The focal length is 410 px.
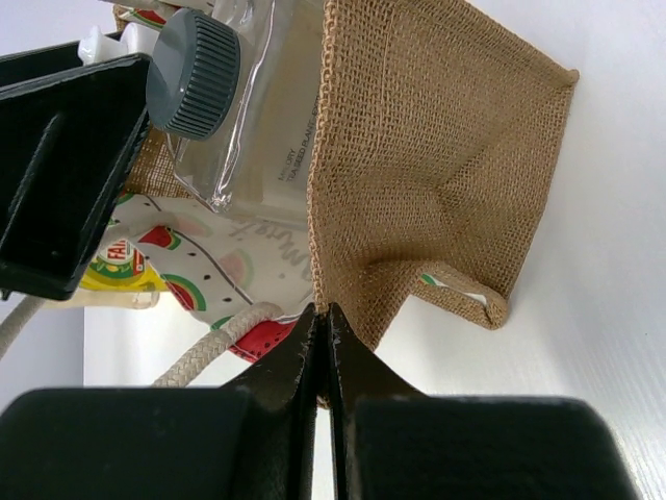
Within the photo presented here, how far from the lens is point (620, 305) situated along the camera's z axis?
0.594ft

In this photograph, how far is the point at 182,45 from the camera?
4.52 inches

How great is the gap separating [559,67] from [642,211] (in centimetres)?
7.7

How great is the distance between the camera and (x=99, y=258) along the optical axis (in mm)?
434

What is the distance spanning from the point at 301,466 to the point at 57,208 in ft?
0.43

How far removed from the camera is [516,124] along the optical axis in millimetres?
192

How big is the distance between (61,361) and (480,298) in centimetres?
93.6

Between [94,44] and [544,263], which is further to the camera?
[544,263]

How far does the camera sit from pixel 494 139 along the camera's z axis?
0.621ft

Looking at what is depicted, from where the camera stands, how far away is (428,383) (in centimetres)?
24.8

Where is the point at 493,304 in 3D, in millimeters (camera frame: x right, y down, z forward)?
(84, 27, 213)

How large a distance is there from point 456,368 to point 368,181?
14.4cm

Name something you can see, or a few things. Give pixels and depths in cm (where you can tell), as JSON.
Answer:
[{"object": "canvas bag", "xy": [437, 156], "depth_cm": 16.5}, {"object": "clear bottle", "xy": [260, 115]}]

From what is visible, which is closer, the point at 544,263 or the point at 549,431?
the point at 549,431

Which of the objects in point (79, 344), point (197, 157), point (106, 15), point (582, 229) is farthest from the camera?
point (79, 344)

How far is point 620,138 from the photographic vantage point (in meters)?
0.19

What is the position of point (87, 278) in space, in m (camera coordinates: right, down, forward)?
(-0.263, 0.027, 0.433)

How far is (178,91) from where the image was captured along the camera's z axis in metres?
0.12
